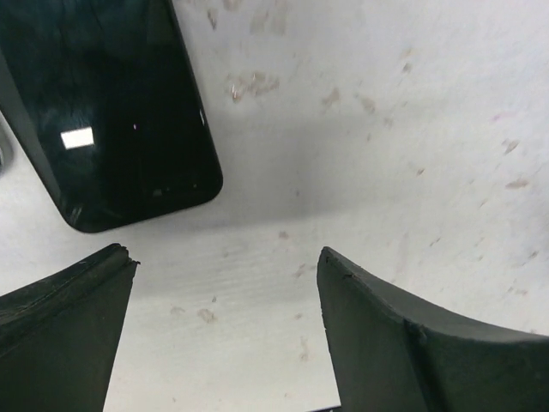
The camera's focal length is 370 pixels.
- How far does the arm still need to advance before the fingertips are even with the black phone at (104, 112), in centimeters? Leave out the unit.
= 3.7
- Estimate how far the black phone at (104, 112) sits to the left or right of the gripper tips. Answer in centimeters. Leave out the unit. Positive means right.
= -4.5
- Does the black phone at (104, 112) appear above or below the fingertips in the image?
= above
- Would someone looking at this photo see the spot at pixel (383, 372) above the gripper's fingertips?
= no
